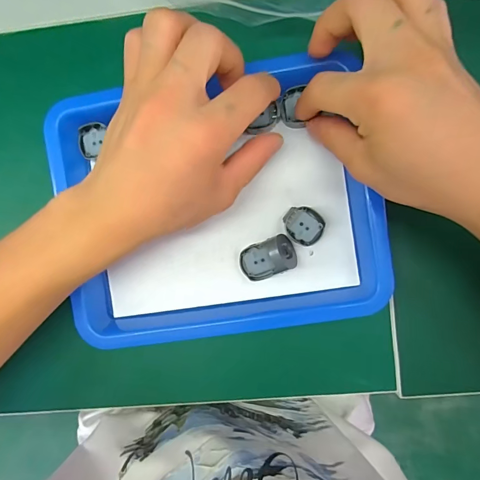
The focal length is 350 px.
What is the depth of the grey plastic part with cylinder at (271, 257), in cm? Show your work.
Edges: (241, 268), (294, 248)
Actual span ≈ 3.9 cm
Span in the image = √((294 - 241)² + (268 - 248)²) = 57 px
Distance from the camera = focal length × actual span / span in the image = 350 × 3.9 / 57 = 23.9 cm
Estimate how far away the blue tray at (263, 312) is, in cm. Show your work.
Edges: (71, 297), (389, 243)
Actual span ≈ 22.4 cm
Span in the image = √((389 - 71)² + (297 - 243)²) = 323 px
Distance from the camera = focal length × actual span / span in the image = 350 × 22.4 / 323 = 24.3 cm
